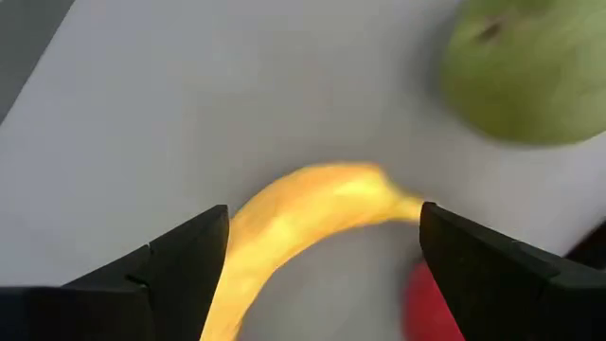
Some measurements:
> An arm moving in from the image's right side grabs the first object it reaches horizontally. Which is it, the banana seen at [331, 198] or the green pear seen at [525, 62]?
the green pear
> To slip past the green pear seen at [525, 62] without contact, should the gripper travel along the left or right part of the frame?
left
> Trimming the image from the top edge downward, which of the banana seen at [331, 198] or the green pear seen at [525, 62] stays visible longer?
the banana
